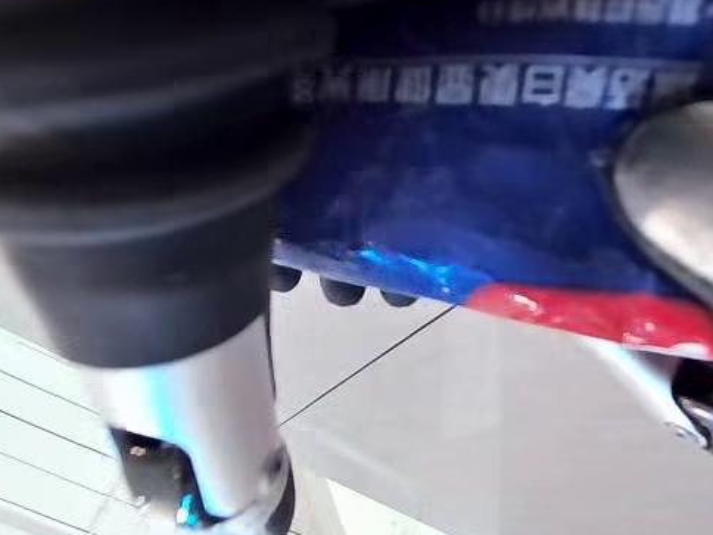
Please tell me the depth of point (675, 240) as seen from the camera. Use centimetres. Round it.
7 cm.
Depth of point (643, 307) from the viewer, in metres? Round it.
0.11 m.
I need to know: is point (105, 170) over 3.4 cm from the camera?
Yes.
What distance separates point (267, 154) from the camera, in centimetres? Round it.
8 cm.
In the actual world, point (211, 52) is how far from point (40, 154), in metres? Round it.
0.03 m.
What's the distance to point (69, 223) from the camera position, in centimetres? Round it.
7 cm.
